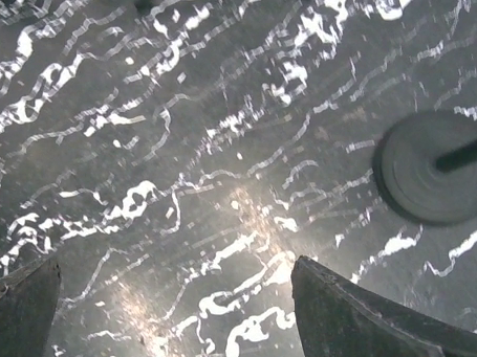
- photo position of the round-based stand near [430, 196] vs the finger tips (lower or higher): higher
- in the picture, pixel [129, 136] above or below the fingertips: above
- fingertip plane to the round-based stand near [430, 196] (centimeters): 16.8
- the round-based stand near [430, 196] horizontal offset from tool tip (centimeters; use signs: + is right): 22.9
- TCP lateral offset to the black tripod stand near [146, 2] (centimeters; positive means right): -3.3
